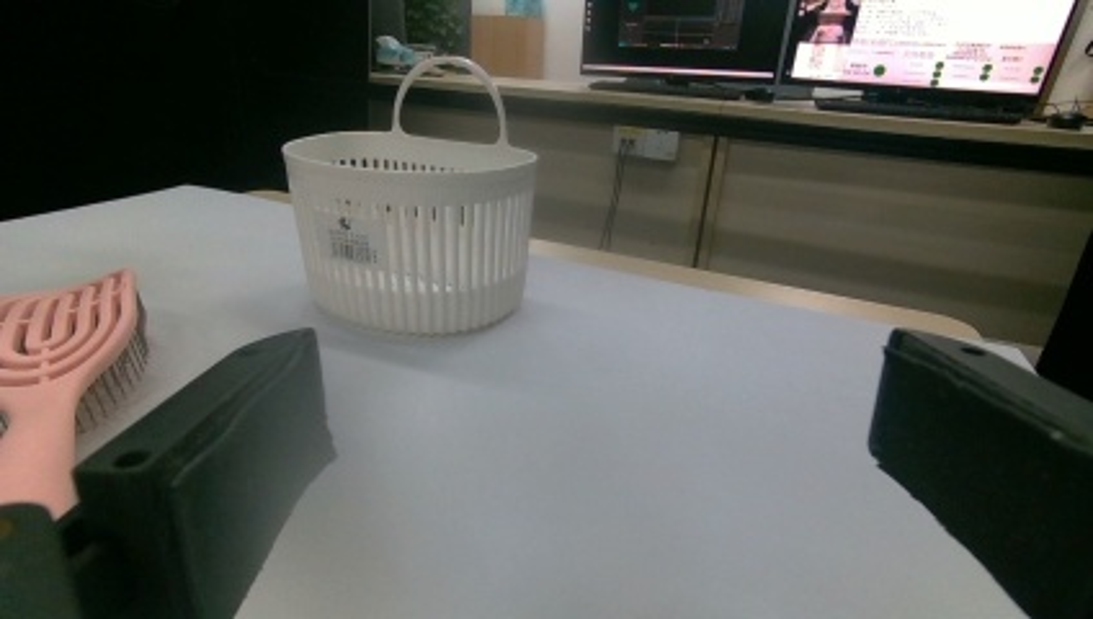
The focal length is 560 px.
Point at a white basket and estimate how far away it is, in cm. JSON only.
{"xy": [411, 202], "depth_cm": 29.8}
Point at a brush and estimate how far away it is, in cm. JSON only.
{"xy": [73, 344], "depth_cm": 24.8}
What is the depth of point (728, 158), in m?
1.433
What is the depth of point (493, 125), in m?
1.515
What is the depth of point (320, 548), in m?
0.196
